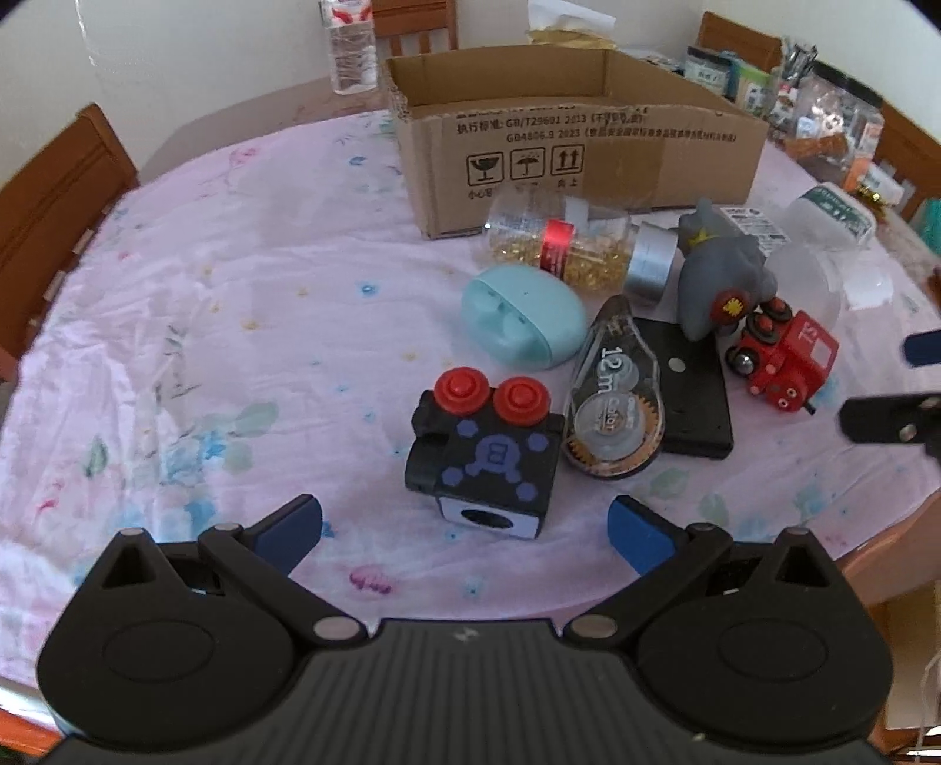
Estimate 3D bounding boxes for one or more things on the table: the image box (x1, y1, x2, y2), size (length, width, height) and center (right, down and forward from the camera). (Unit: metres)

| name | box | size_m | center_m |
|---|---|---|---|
| black toy train | [405, 368, 565, 539] | [0.048, 0.047, 0.028] | [0.004, 0.025, 0.147] |
| light blue oval case | [462, 264, 588, 371] | [0.054, 0.044, 0.021] | [0.023, -0.026, 0.189] |

